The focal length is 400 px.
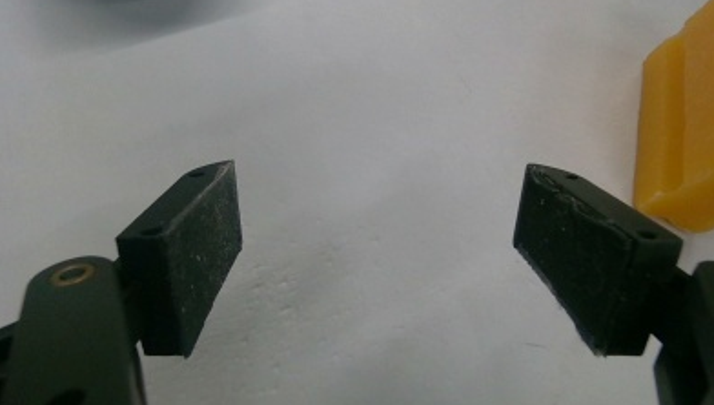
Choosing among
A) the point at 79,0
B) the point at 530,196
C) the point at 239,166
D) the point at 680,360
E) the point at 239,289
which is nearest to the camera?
the point at 680,360

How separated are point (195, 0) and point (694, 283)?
0.213m

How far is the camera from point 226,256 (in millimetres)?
98

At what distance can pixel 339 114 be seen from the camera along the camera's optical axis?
171 mm

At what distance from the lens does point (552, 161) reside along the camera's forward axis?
0.179 metres

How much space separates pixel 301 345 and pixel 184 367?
1.40 inches

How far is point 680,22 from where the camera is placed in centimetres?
24.1

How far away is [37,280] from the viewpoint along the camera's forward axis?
0.067 metres

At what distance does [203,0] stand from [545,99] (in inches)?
6.88

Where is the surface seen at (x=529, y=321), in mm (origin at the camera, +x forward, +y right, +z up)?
(144, 63, -43)

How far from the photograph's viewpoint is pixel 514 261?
6.05 inches

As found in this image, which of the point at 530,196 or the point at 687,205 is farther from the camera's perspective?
the point at 687,205

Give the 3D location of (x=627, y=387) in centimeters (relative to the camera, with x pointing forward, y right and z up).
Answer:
(14.0, 9.5, -6.5)

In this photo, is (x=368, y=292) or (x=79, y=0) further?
(x=79, y=0)

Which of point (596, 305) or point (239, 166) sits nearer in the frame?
point (596, 305)

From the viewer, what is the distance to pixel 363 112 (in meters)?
0.174

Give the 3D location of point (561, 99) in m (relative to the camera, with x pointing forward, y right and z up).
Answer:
(0.197, 0.102, 0.051)

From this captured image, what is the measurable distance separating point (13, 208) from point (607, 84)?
0.879 feet

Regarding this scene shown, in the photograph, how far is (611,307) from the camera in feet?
0.246

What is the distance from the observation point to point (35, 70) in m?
0.158

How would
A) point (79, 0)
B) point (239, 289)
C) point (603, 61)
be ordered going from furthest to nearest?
point (603, 61) → point (79, 0) → point (239, 289)

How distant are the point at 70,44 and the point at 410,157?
0.154m
